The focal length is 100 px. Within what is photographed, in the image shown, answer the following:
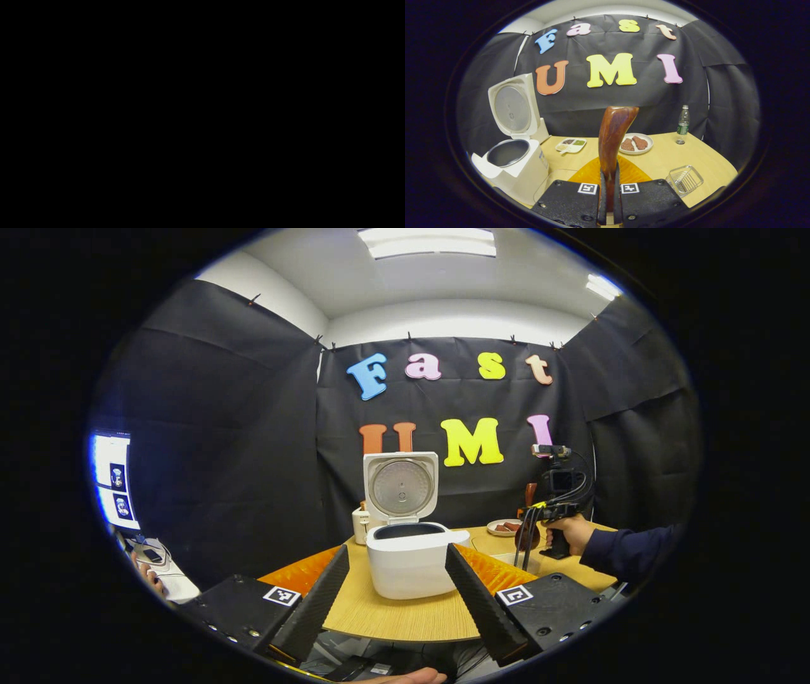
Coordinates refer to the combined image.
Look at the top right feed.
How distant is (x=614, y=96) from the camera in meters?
0.682

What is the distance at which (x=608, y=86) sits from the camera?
67.1cm

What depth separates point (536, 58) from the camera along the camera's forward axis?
58.1 cm

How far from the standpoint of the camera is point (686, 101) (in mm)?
657

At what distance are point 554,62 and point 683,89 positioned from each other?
1.084 meters

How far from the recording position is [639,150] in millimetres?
422

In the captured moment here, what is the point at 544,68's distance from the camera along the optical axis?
618 millimetres

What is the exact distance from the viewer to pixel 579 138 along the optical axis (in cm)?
59.7

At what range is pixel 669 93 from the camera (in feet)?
2.137

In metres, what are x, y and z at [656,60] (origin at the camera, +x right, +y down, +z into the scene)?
(0.379, -0.486, 0.606)

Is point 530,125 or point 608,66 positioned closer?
point 530,125

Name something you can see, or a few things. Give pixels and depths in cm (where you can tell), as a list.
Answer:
- wooden spoon (614, 136): 7.7 cm
- clear container (546, 183)
- small divided dish (571, 145): 52.1 cm
- inner pot (508, 153)

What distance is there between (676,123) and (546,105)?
1.053 meters

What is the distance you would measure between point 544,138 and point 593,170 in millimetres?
606

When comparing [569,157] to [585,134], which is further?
[585,134]

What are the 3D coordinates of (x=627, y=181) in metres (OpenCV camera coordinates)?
(0.018, 0.070, 0.075)

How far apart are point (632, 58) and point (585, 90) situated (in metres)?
0.449
